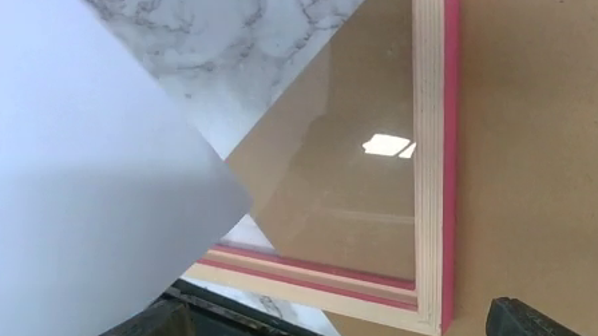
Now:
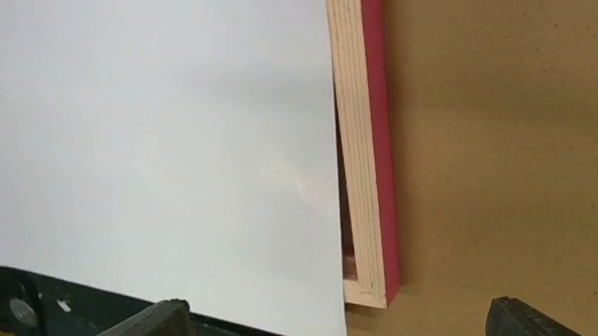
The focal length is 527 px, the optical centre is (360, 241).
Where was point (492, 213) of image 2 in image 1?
[550, 256]
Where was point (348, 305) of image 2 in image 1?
[405, 333]
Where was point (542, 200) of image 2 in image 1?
[595, 247]
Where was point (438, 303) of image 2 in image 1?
hidden
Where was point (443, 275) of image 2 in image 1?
hidden
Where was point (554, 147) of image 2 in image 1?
out of view
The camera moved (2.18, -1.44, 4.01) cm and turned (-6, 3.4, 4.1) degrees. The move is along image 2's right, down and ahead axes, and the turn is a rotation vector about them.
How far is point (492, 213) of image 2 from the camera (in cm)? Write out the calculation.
Same point in image 1: (550, 256)
Lens distortion: small
Corrected for the turn = (550, 256) rotated by (6, -3.4, -4.1) degrees = (515, 189)
Parallax in y = 189 - 213 = -24 px
Pixels from centre = 189 - 241 = -52 px
Depth = (focal length * move down - pixels from centre * move ahead) / parallax = (527 * (-1.44) - (-52) * 4.01) / (-24) = (-758.88 - (-208.52)) / (-24) = -550.36 / (-24) = 22.9 cm
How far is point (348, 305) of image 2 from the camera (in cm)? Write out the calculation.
Same point in image 1: (405, 333)
Lens distortion: small
Corrected for the turn = (405, 333) rotated by (6, -3.4, -4.1) degrees = (378, 274)
Parallax in y = 274 - 305 = -31 px
Pixels from centre = 274 - 241 = 33 px
Depth = (focal length * move down - pixels from centre * move ahead) / parallax = (527 * (-1.44) - 33 * 4.01) / (-31) = (-758.88 - 132.33) / (-31) = -891.21 / (-31) = 28.7 cm
